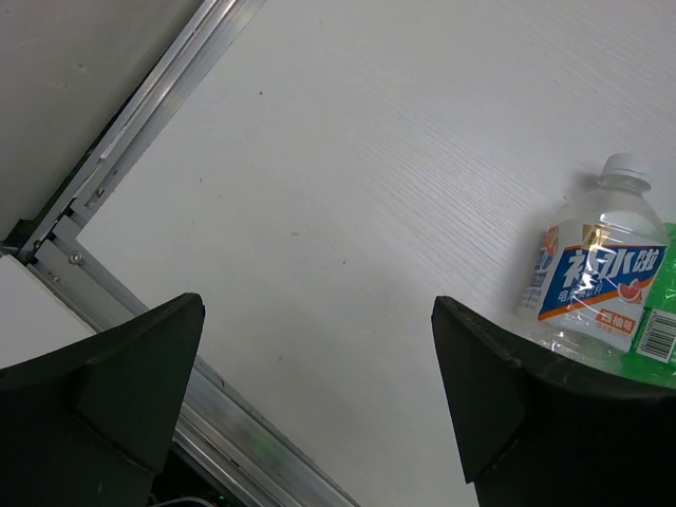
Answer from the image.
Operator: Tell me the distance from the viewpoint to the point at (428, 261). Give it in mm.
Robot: 334 mm or so.
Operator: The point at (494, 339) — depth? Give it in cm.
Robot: Depth: 9.9 cm.
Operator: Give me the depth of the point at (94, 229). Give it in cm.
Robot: It's 37.1 cm away.
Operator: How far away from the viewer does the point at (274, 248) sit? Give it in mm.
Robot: Maybe 351 mm.
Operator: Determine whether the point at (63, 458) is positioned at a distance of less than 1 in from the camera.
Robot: No.
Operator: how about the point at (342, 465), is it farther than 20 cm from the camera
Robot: Yes.
